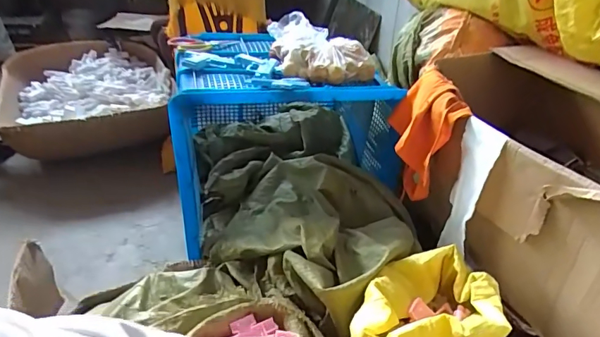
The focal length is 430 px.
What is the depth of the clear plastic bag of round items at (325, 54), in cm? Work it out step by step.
Opposite edges: (267, 26), (372, 79)
Physical size ≈ 32.4 cm
Size in the image = √((372 − 267)² + (79 − 26)²) = 118 px
Distance = focal length × physical size ÷ size in the image = 430 × 32.4 ÷ 118 = 118.1 cm
